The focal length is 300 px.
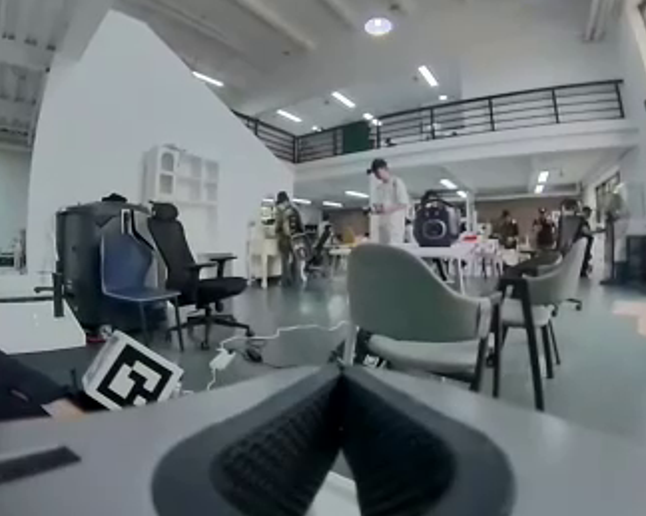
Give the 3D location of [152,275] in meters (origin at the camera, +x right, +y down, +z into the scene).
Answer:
(-1.367, 0.170, 2.286)

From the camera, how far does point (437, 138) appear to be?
5530 millimetres

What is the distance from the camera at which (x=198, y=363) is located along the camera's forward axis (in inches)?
78.16

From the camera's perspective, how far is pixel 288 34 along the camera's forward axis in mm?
5921

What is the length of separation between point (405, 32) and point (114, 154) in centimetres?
650.1

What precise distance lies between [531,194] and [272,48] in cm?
752.3

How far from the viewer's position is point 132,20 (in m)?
2.865

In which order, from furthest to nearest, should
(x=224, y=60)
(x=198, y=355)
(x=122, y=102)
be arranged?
(x=224, y=60) → (x=122, y=102) → (x=198, y=355)

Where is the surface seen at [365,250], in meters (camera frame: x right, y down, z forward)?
(0.119, -0.021, 0.831)

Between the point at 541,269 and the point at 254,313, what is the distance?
2.701 m

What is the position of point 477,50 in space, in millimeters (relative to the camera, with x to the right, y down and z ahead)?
(3297, -4388, 4986)

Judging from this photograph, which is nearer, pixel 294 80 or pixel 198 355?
pixel 198 355

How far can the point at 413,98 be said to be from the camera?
710.5 centimetres

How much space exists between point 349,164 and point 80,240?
501.3cm

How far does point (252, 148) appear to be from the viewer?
4914 mm

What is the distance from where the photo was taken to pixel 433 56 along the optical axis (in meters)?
5.489

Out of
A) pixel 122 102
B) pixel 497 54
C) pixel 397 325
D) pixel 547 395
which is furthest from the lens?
pixel 497 54

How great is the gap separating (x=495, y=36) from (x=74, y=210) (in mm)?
7540

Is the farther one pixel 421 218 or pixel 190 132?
pixel 190 132

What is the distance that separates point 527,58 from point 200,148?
21.095 feet

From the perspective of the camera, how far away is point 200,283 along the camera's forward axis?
2263 mm

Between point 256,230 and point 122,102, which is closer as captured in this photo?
point 122,102

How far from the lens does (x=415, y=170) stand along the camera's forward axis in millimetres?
6107
